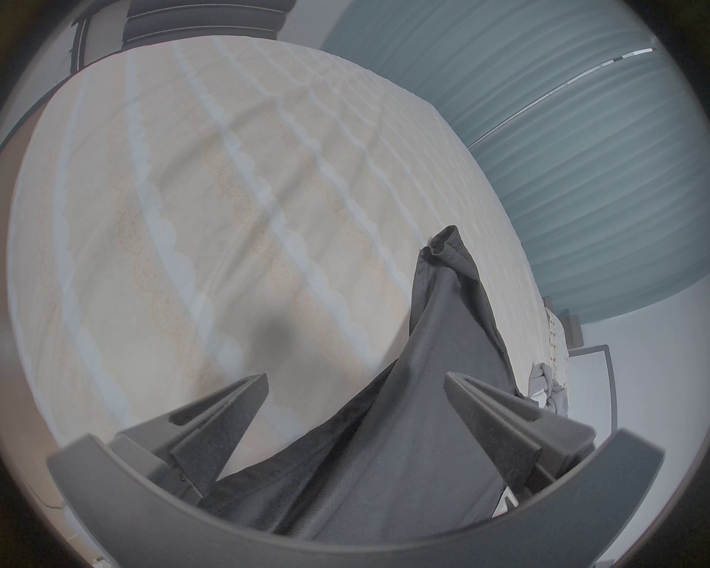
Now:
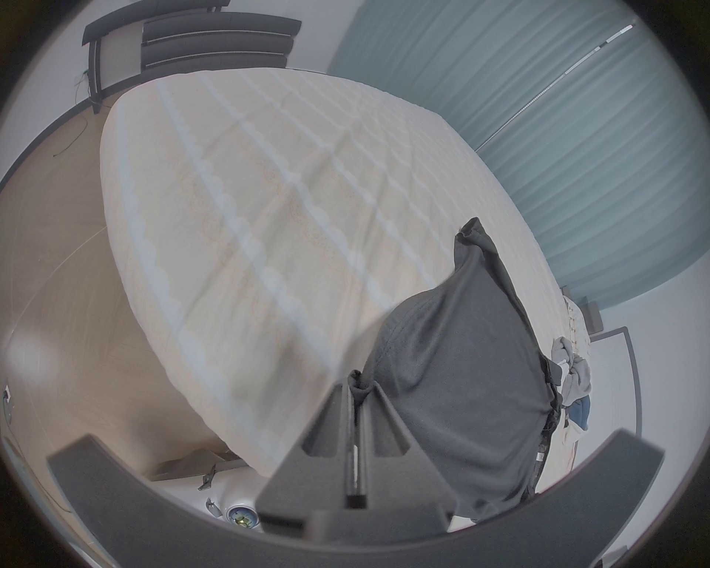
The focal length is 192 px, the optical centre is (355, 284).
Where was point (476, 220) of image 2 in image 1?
[453, 229]
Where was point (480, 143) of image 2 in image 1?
[475, 139]
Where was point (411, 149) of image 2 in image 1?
[377, 127]
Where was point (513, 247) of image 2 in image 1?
[498, 260]
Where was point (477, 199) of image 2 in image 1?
[461, 200]
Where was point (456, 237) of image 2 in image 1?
[421, 253]
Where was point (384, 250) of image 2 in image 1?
[267, 288]
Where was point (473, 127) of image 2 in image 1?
[467, 121]
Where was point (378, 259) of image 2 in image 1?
[250, 307]
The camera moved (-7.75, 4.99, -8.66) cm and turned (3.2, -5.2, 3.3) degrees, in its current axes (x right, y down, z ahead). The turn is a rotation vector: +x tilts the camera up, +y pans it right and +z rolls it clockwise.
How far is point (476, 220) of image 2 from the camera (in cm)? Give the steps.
Same point in image 1: (453, 229)
Lens distortion: too large to triangulate
Estimated depth ≈ 28.5 cm
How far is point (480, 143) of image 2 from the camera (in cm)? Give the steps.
Same point in image 1: (475, 139)
Lens distortion: too large to triangulate
Estimated depth ≈ 102.0 cm
